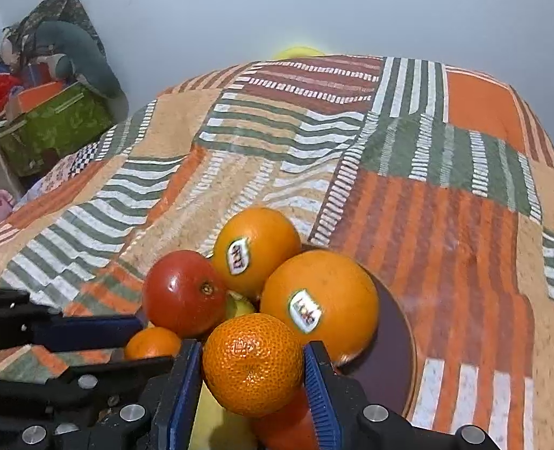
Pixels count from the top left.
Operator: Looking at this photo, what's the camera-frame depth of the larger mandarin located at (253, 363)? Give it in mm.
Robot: 100 mm
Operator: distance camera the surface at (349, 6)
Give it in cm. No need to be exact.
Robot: 95 cm
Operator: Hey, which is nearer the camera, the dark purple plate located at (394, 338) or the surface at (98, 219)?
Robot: The dark purple plate located at (394, 338)
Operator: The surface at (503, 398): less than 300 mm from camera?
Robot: Yep
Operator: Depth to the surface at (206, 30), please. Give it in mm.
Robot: 1137 mm
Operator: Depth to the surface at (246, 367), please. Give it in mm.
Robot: 99 mm
